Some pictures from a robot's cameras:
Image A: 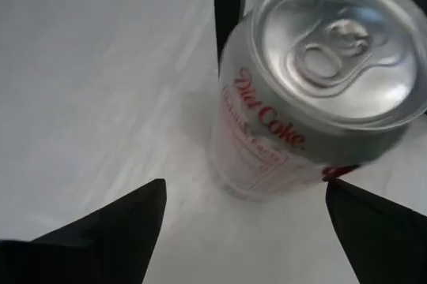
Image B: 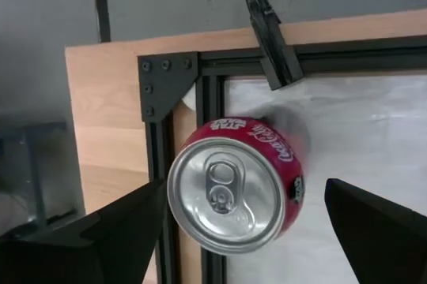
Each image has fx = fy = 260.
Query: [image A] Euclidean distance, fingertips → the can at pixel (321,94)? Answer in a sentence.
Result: That's about 5.4 cm.
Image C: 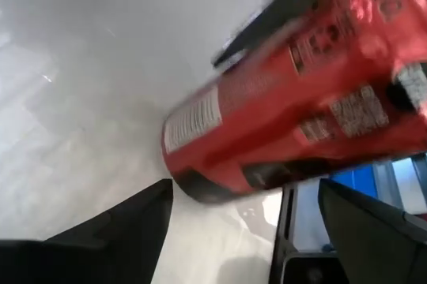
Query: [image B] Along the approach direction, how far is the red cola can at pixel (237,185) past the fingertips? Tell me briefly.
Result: 3.9 cm.
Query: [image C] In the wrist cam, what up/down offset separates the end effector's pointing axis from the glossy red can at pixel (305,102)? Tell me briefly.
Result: 3.9 cm up in the tool frame.
